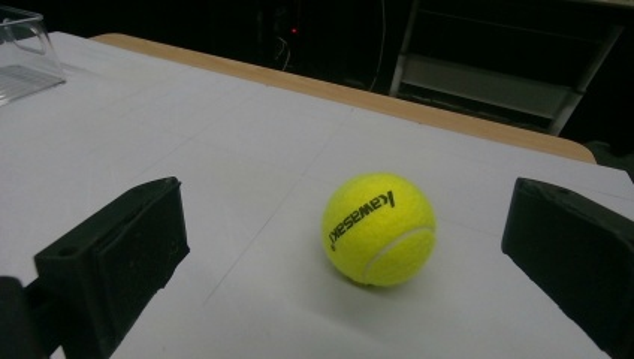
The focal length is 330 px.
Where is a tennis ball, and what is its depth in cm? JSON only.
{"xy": [377, 220], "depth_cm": 16.6}
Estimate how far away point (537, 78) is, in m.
1.352
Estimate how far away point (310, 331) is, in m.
0.178
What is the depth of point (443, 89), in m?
1.487
